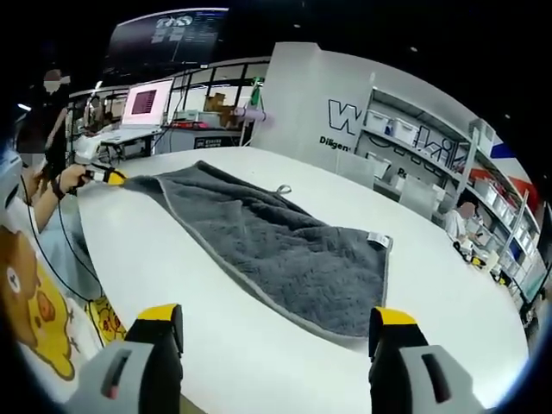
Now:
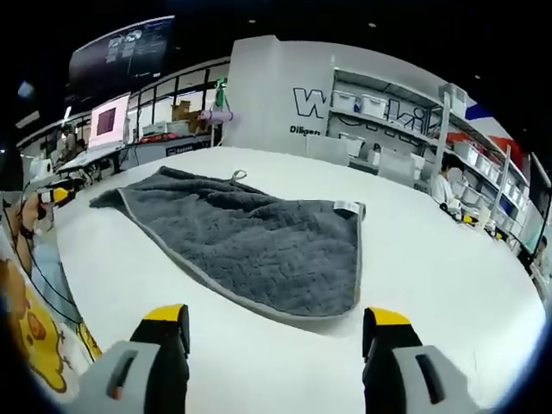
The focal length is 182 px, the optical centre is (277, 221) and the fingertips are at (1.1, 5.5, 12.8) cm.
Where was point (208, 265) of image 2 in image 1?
[263, 280]
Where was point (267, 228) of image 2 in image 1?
[311, 250]
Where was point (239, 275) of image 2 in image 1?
[290, 293]
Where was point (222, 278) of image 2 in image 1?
[275, 294]
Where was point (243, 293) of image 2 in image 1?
[295, 311]
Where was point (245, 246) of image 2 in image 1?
[294, 265]
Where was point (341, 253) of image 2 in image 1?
[372, 283]
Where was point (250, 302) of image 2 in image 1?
[300, 319]
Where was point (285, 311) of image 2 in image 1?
[327, 329]
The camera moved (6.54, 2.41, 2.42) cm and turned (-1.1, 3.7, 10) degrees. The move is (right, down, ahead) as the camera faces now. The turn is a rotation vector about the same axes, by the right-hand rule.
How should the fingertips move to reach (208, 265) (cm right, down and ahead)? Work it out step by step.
Same point in image 1: (263, 280)
Lens distortion: too large to triangulate
Estimated depth ~ 21.6 cm
Right of the camera ~ -8.8 cm
Down from the camera ~ 5.5 cm
Offset = (right, down, depth) - fingertips = (-8.8, 5.5, 21.6) - (1.1, 5.5, 12.8) = (-9.9, 0.0, 8.8) cm
Is that point where the fingertips would close? no
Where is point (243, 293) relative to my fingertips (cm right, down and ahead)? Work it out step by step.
Same point in image 1: (295, 311)
Lens distortion: too large to triangulate
Estimated depth ~ 19.2 cm
Right of the camera ~ -3.8 cm
Down from the camera ~ 8.1 cm
Offset = (right, down, depth) - fingertips = (-3.8, 8.1, 19.2) - (1.1, 5.5, 12.8) = (-4.9, 2.6, 6.4) cm
Is that point where the fingertips would close? no
